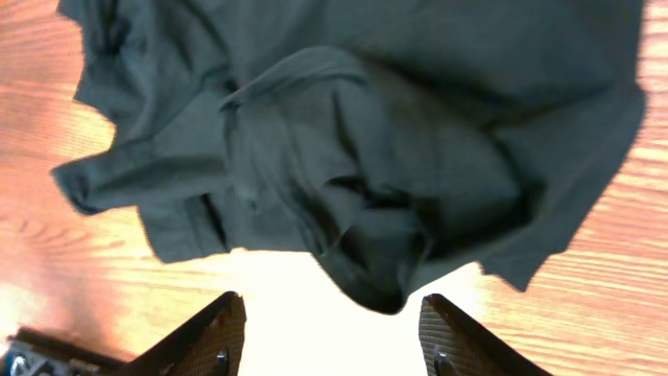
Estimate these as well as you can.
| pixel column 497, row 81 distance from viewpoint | 0.205 metres |
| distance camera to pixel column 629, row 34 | 0.185 metres |
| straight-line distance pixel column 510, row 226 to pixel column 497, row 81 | 0.089 metres |
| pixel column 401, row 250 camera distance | 0.232 metres |
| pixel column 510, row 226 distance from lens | 0.211 metres |
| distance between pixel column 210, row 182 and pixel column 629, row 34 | 0.269 metres |
